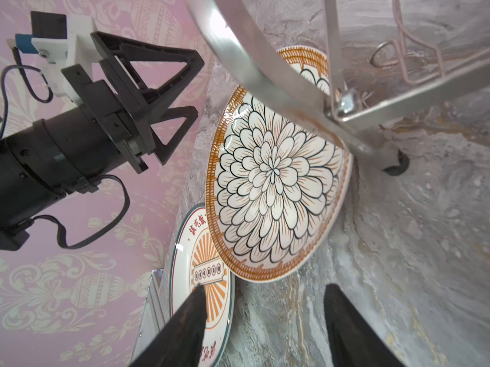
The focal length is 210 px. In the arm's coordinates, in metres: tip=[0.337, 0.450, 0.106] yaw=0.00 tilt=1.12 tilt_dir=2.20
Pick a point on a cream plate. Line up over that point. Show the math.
Cream plate: pixel (277, 173)
Where the gripper would land: (357, 281)
Offset right in the picture ≈ -0.068 m
Offset up in the picture ≈ 0.096 m
Picture right, in the arm's axes = (cos(yaw), sin(yaw)) = (cos(0.00), sin(0.00)) = (1.000, 0.000)
Picture up, in the arm's axes = (-sin(yaw), cos(yaw)) = (0.000, 1.000)
Move = offset right × picture right + offset up × picture up = -0.068 × (1.000, 0.000) + 0.096 × (0.000, 1.000) = (-0.068, 0.096) m
New position = tip + move = (0.337, 0.450) + (-0.068, 0.096) = (0.269, 0.546) m
Distance to move = √((-0.068)² + 0.096²) = 0.118 m
Lined up to begin with (within 0.02 m)? 0.118 ≥ 0.02, so no
